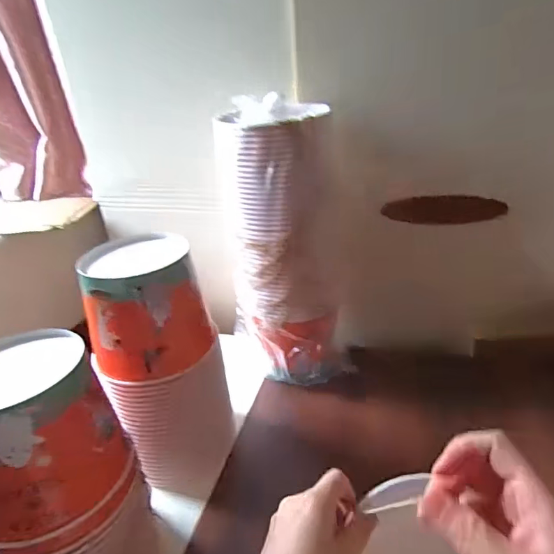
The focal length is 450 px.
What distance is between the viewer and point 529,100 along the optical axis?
0.751 metres

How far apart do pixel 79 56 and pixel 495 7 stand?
756 millimetres

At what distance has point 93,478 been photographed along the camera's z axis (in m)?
0.431

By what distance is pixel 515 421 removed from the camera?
27.30 inches

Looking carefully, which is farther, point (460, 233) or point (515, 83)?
point (460, 233)

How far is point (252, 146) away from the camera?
590 millimetres

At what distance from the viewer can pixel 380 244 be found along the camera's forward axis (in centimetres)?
92.3

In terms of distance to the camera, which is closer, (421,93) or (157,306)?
(157,306)

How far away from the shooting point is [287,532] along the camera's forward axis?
13.23 inches

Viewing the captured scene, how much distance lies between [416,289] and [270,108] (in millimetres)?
477

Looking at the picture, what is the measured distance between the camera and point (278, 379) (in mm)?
779

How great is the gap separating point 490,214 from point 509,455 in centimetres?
59.0

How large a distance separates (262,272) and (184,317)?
0.159 m

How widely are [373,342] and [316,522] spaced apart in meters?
0.622

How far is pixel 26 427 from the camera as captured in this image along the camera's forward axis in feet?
1.244

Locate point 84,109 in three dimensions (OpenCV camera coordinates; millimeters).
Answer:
(-391, -341, 913)

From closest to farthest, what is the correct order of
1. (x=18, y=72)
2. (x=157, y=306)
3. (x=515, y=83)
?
(x=157, y=306) < (x=515, y=83) < (x=18, y=72)

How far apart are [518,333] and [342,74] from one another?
619 millimetres

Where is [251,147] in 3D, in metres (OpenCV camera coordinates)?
(-0.034, -0.170, 0.592)

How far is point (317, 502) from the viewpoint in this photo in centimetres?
33.7

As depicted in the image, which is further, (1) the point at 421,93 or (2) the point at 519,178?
(1) the point at 421,93

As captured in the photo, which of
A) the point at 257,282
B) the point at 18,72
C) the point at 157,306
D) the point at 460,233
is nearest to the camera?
the point at 157,306

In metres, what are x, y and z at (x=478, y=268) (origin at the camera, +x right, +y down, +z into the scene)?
(0.379, -0.015, 0.842)
